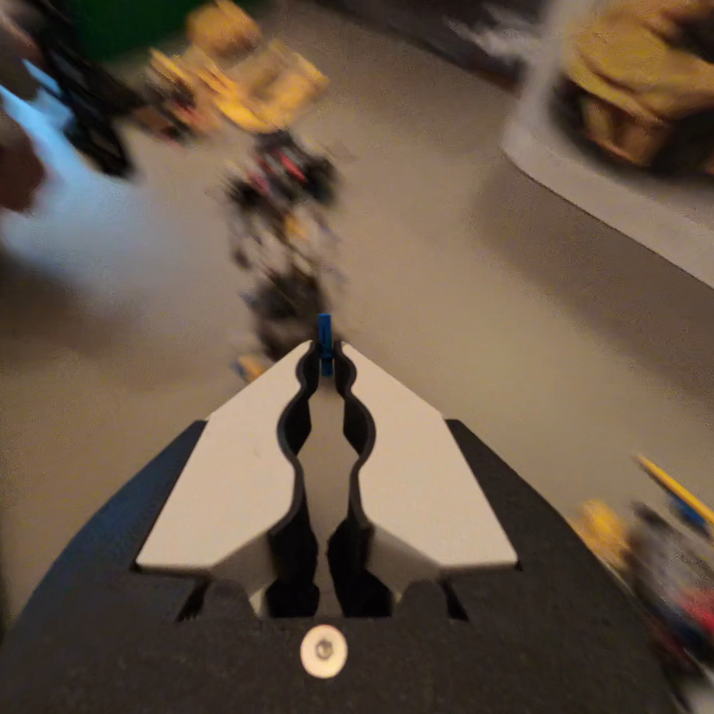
Q1. What's the camera's distance to the long dark brick chassis at <284, 226>?
(A) 27.1 centimeters (B) 16.5 centimeters
A1. (A)

Q2. what is distance of point <458, 16> to the camera
(A) 83.1 centimeters (B) 38.2 centimeters
A2. (B)

Q3. For point <386, 49> and point <326, 495>, whose distance to the camera is larger?
(A) point <326, 495> (B) point <386, 49>
A3. (B)

Q4. how far apart point <629, 361> and the long dark brick chassis at <284, 226>
(A) 3.5 centimeters (B) 23.0 centimeters (C) 12.3 centimeters (D) 6.6 centimeters
A4. (B)

Q5. i need the depth for point <60, 205>
(A) 75.6 centimeters (B) 35.6 centimeters
A5. (B)

Q6. Depth estimate for point <519, 382>, please.
(A) 23.2 centimeters (B) 13.1 centimeters
A6. (A)

Q7. How distant is point <458, 16> from point <115, 468>?
(A) 12.9 centimeters (B) 6.7 centimeters (C) 24.6 centimeters (D) 47.1 centimeters
A7. (D)

